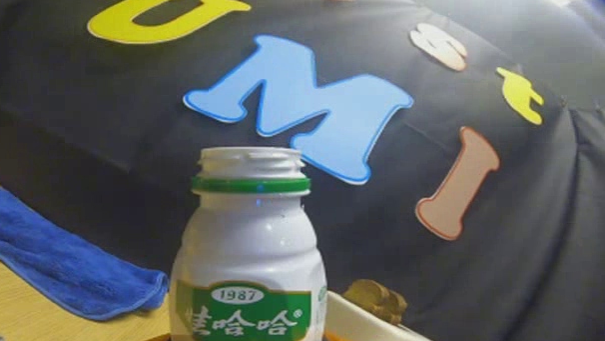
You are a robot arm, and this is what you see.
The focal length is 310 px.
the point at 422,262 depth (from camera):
58.6 centimeters.
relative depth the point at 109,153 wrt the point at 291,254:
37.1 centimeters.
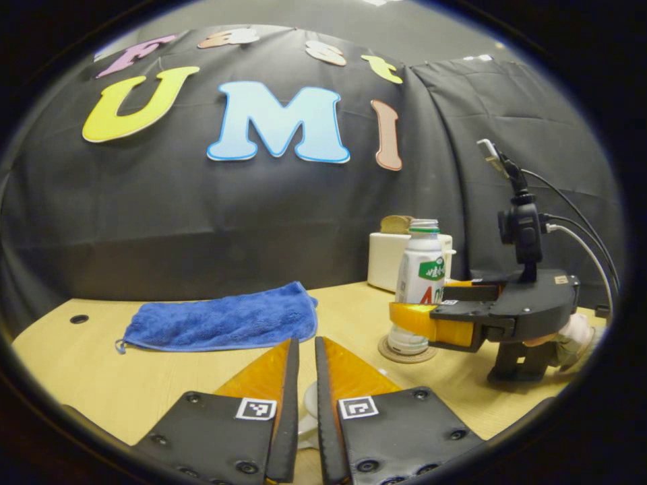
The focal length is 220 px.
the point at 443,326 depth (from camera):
16.2 centimeters.
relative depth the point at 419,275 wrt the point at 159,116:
-10.1 centimeters.
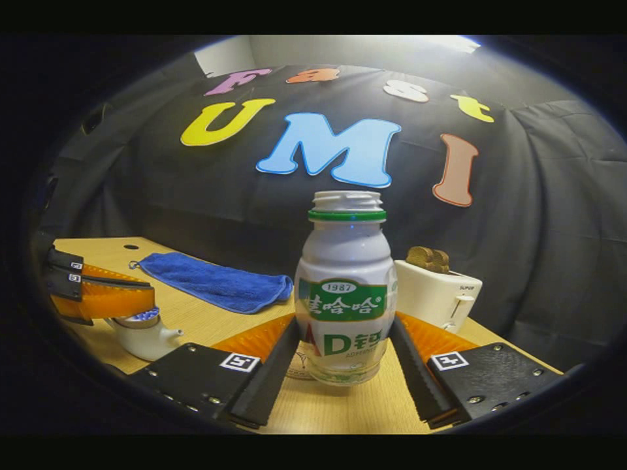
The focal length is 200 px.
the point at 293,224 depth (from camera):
51.1 centimeters.
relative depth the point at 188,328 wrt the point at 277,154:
-30.2 centimeters.
